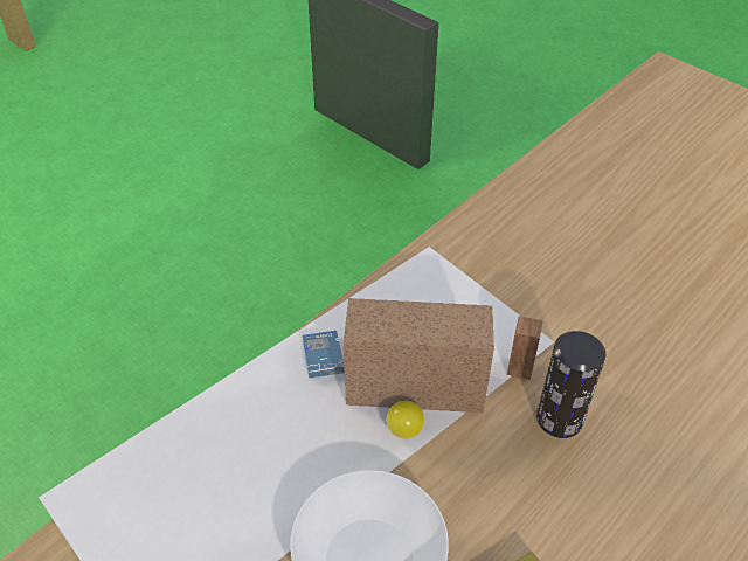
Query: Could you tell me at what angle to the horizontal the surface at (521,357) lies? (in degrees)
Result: 90
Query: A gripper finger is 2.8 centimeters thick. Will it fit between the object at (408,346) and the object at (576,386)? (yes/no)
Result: yes
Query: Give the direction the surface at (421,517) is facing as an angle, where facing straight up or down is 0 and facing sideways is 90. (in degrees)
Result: 50
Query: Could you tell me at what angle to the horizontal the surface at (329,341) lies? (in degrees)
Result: 0
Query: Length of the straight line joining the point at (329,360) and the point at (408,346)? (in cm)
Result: 15.0
